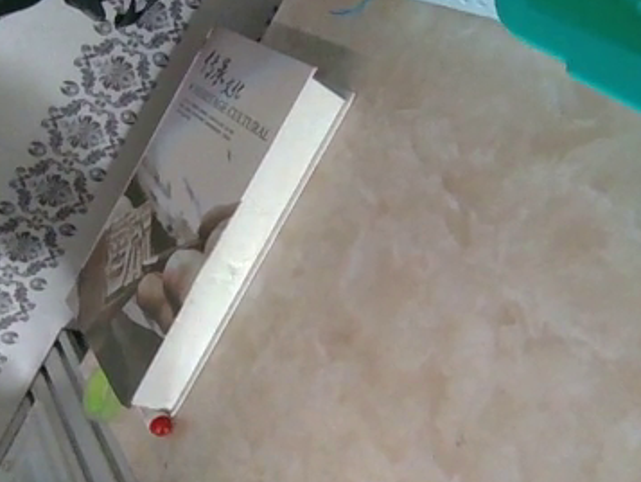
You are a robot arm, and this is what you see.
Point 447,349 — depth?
37.0 centimetres.
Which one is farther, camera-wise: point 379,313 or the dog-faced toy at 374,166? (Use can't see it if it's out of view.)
can't see it
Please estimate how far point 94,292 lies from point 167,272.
10.6 centimetres.
